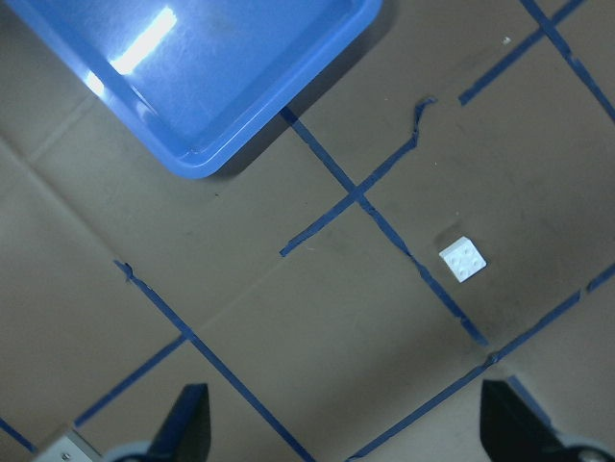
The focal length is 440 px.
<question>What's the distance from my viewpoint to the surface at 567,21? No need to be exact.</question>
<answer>Around 40 centimetres.</answer>
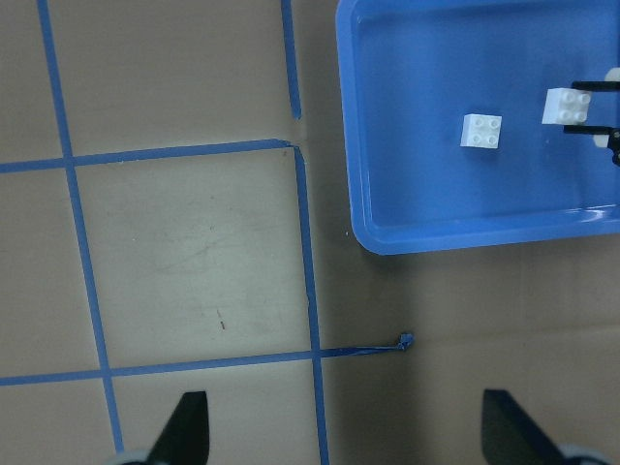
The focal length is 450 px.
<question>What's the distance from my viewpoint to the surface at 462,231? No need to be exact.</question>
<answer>Around 47 centimetres.</answer>
